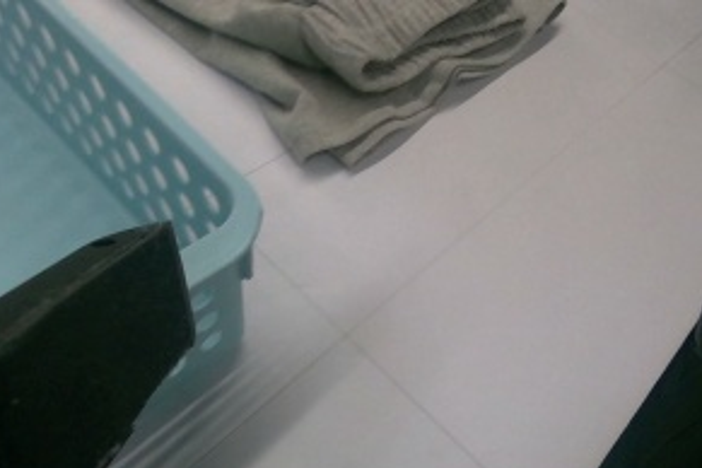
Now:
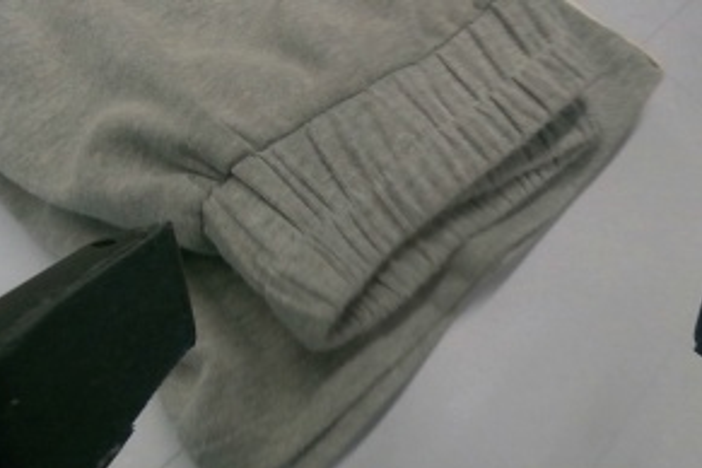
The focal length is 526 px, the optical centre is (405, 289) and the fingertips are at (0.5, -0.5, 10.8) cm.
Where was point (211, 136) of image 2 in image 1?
out of view
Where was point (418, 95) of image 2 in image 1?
out of view
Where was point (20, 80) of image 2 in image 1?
out of view
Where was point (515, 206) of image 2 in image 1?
[468, 51]
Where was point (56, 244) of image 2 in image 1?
[217, 58]
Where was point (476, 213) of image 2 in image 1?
[443, 48]
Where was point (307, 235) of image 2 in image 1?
[354, 29]
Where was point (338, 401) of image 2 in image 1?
[369, 124]
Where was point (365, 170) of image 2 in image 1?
[382, 14]
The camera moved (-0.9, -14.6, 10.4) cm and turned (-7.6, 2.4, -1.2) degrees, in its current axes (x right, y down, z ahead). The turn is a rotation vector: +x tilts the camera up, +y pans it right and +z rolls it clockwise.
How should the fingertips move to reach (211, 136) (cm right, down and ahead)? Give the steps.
Match in image 1: out of view, so can't triangulate
Depth ≈ 12.8 cm
Right of the camera = (x − centre x) × depth ÷ focal length = (211 − 405) × 12.8 ÷ 526 = -4.7 cm
Down from the camera = (y − centre y) × depth ÷ focal length = (136 − 289) × 12.8 ÷ 526 = -3.7 cm
From the fingertips = (right, down, depth) − fingertips = (-4.7, -3.7, 12.8) − (0.5, -0.5, 10.8) = (-5.2, -3.2, 2.0) cm
Would the fingertips close on that exact spot? no
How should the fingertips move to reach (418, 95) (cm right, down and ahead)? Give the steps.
Match in image 1: out of view, so can't triangulate
Depth ≈ 15.3 cm
Right of the camera = (x − centre x) × depth ÷ focal length = (418 − 405) × 15.3 ÷ 526 = 0.4 cm
Down from the camera = (y − centre y) × depth ÷ focal length = (95 − 289) × 15.3 ÷ 526 = -5.6 cm
From the fingertips = (right, down, depth) − fingertips = (0.4, -5.6, 15.3) − (0.5, -0.5, 10.8) = (-0.1, -5.1, 4.5) cm
Would the fingertips close on that exact spot? no
